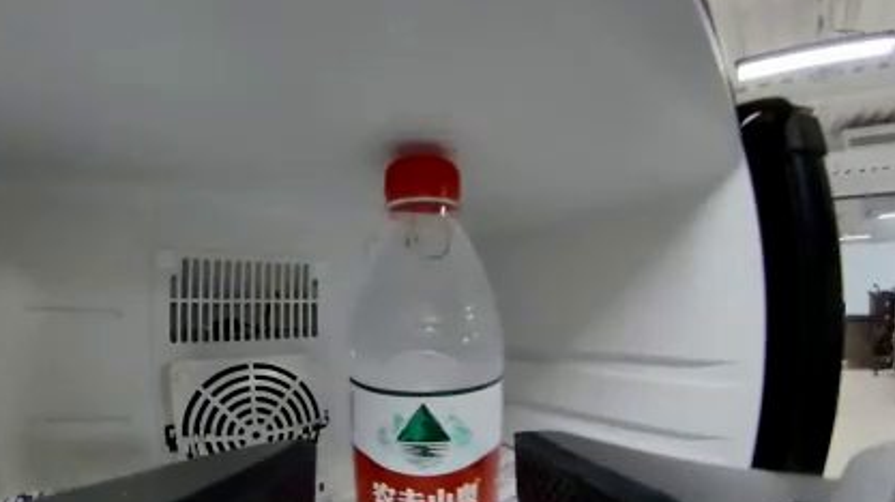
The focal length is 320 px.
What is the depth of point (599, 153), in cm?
13.1
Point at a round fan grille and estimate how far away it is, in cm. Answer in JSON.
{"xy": [252, 402], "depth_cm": 17.1}
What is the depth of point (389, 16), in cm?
6.6
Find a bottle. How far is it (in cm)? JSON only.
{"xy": [423, 322], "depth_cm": 10.4}
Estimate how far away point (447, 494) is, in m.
0.10
